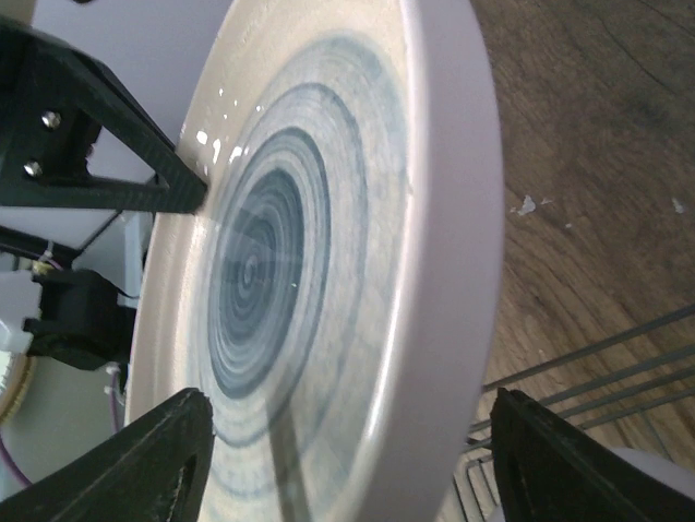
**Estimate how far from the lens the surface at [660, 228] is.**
The surface at [660, 228] appears at a camera distance of 10.0 in.

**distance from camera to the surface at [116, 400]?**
The surface at [116, 400] appears at a camera distance of 20.8 in.

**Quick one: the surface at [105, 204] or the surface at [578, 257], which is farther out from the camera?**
Out of the surface at [578, 257] and the surface at [105, 204], the one further from the camera is the surface at [578, 257].

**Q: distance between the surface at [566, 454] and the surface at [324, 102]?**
In the real scene, the surface at [566, 454] and the surface at [324, 102] are separated by 3.8 in, point to point.

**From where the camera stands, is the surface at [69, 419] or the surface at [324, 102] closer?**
Looking at the surface at [69, 419] and the surface at [324, 102], the camera sits closer to the surface at [324, 102].

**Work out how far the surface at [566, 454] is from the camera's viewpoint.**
The camera's distance to the surface at [566, 454] comes out to 2.5 in.

